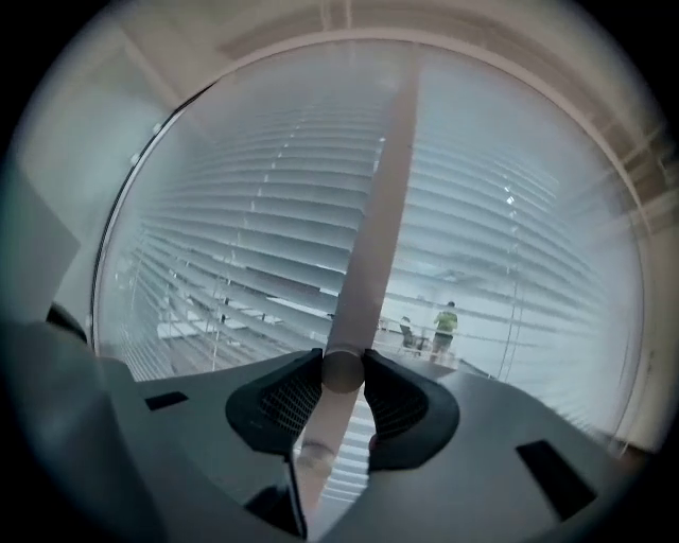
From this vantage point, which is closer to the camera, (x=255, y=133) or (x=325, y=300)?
(x=325, y=300)

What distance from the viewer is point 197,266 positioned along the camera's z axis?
0.572ft

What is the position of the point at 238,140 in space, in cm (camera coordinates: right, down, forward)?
(-18.5, -23.4, 21.1)

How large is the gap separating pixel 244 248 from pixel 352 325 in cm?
14.4

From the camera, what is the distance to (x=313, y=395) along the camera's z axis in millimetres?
93

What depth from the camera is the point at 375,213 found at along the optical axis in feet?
0.40

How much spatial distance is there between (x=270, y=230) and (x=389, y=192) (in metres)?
0.13

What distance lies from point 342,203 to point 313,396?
6.62 inches

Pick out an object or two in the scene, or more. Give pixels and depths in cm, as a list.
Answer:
- wand [343, 372]: 10.0 cm

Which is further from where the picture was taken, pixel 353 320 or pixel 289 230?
pixel 289 230

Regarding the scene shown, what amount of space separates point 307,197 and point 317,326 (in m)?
0.13

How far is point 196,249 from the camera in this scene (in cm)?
18.0

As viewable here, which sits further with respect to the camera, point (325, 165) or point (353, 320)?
point (325, 165)

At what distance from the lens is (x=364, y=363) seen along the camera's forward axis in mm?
100

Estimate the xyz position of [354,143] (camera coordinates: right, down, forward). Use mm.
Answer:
(17, -159, 170)

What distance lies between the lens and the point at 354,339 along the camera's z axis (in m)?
0.11

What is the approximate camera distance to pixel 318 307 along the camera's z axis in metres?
0.14

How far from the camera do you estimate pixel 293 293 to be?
146mm
